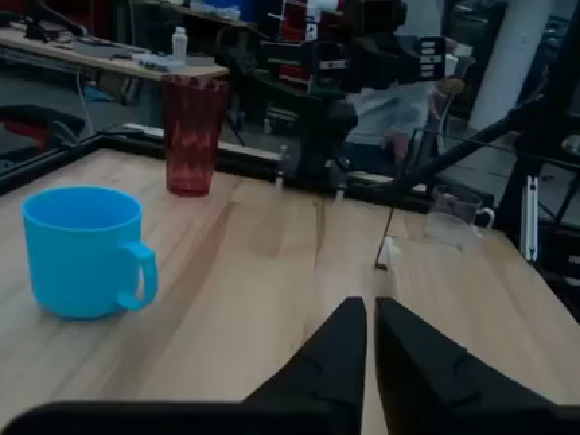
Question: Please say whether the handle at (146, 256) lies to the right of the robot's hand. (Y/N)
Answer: N

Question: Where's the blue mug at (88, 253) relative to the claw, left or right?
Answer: left

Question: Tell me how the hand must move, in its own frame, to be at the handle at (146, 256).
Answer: left: 0.16m, then down: 0.07m, then forward: 0.23m

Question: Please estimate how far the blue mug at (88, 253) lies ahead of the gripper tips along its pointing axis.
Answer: 0.22m

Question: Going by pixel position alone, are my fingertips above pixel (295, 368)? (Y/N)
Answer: Y

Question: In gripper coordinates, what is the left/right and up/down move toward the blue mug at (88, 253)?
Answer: left: 0.20m, then down: 0.06m

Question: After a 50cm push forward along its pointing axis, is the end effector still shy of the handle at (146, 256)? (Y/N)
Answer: N

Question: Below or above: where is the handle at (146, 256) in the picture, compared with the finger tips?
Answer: above

